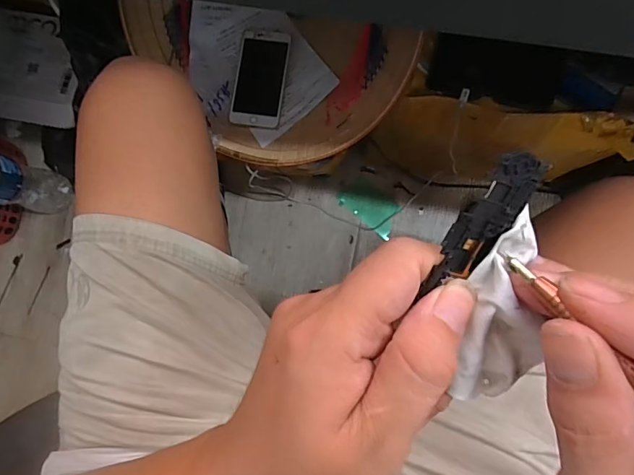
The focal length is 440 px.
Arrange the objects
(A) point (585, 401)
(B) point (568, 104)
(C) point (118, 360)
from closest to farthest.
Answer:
(A) point (585, 401) < (C) point (118, 360) < (B) point (568, 104)

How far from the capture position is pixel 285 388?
15.6cm

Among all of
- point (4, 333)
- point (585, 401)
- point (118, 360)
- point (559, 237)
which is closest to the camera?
point (585, 401)

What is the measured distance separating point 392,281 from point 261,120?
539 mm

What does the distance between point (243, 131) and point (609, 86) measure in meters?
0.501

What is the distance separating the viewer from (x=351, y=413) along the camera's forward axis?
0.154 m

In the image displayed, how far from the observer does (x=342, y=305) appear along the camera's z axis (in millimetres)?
157

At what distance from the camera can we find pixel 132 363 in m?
0.348

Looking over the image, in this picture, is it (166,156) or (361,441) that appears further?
(166,156)

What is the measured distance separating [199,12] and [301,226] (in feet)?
1.393

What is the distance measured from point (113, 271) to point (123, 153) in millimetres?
99

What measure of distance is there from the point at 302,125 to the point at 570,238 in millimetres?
386

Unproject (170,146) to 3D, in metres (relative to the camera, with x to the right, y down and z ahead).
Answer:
(-0.130, -0.081, 0.380)

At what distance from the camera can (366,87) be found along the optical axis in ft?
1.950

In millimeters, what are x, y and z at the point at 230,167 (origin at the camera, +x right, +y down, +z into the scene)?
(-177, -143, 879)

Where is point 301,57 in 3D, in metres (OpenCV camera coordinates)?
(-0.025, -0.274, 0.665)

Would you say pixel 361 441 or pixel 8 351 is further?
pixel 8 351

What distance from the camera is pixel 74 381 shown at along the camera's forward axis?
35.7 centimetres

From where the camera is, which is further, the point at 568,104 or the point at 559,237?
the point at 568,104

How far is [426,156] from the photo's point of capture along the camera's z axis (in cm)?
86.6

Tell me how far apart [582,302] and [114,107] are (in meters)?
0.358

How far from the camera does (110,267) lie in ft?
1.141

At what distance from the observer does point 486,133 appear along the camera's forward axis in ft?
2.101
